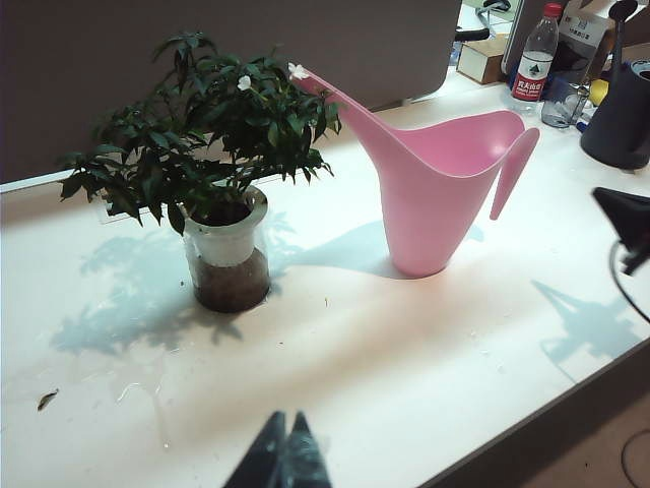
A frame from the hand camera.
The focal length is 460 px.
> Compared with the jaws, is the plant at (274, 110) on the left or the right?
Left.
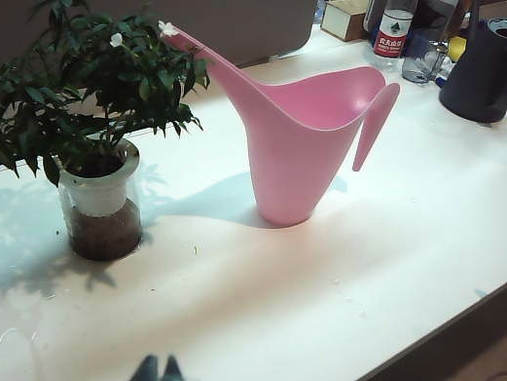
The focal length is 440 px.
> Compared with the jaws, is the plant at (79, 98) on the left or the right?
Left.
